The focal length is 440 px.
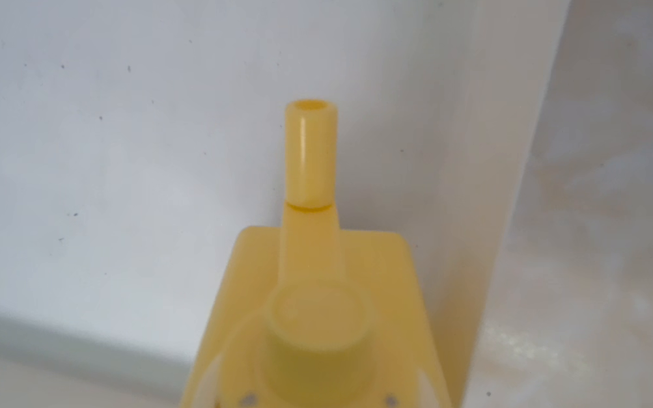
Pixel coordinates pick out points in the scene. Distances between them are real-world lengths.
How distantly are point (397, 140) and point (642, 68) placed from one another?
0.068 metres

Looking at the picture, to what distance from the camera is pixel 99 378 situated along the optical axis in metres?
0.159

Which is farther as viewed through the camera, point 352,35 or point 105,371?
point 105,371

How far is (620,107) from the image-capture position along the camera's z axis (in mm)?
129

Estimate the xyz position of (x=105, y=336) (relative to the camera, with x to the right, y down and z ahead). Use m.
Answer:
(-0.082, 0.046, 0.157)

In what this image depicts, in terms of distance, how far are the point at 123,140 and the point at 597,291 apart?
0.157m

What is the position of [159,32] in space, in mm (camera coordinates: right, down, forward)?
(-52, -49, 136)

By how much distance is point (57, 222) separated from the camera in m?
0.151

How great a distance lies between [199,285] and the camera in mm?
149

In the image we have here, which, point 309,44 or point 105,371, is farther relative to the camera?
point 105,371

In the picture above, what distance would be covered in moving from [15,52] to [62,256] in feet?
0.215

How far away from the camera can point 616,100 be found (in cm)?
12.8

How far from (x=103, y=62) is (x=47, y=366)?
0.357ft

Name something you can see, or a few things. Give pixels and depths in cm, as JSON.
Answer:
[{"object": "white storage box", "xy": [32, 88], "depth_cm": 14.4}]

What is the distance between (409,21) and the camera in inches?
5.09

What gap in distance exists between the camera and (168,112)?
0.140 meters

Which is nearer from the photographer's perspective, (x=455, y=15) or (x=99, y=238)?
(x=455, y=15)

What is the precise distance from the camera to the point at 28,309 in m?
0.158
